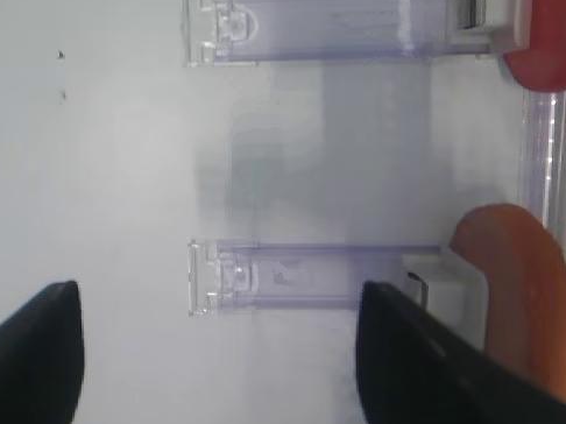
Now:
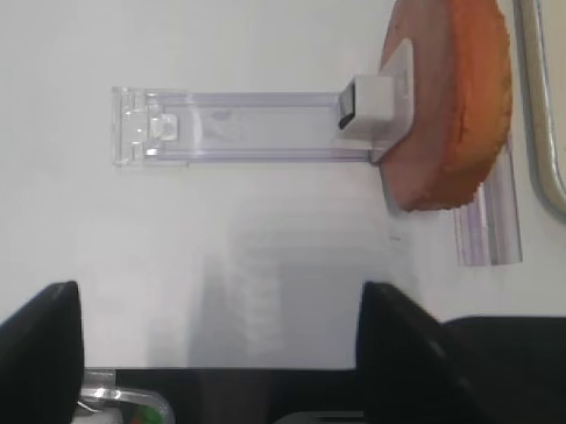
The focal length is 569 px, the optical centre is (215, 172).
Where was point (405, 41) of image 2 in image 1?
[483, 270]
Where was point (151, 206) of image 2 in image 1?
[228, 348]
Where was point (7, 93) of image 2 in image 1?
[88, 246]
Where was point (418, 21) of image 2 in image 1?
[499, 270]
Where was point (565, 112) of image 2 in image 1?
out of view
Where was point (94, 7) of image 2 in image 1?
[162, 158]
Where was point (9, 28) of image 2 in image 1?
[82, 182]
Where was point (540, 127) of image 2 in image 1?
out of view
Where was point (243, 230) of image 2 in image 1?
[313, 369]
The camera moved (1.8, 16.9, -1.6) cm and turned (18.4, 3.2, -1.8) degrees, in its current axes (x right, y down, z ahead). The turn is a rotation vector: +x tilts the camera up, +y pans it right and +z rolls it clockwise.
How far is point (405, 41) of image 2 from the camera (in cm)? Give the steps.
Match in image 1: (483, 270)
Lens distortion: small
Without the rotation = (483, 270) rotated by (-18.4, -3.2, 1.8) degrees = (467, 480)
Shift in y = 480 − 41 = 439 px
Pixels from centre = 480 − 172 = 308 px
Depth = (focal length × move down − pixels from centre × move ahead) ÷ shift = (569 × 16.9 − 308 × (-1.6)) ÷ 439 = (9616.1 − (-492.8)) ÷ 439 = 10108.9 ÷ 439 = 23.0 cm
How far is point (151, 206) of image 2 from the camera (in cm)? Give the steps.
Match in image 1: (228, 348)
Lens distortion: small
Without the rotation = (228, 348) rotated by (-18.4, -3.2, 1.8) degrees = (186, 579)
Shift in y = 579 − 206 = 373 px
Pixels from centre = 579 − 172 = 407 px
Depth = (focal length × move down − pixels from centre × move ahead) ÷ shift = (569 × 16.9 − 407 × (-1.6)) ÷ 373 = (9616.1 − (-651.2)) ÷ 373 = 10267.3 ÷ 373 = 27.5 cm
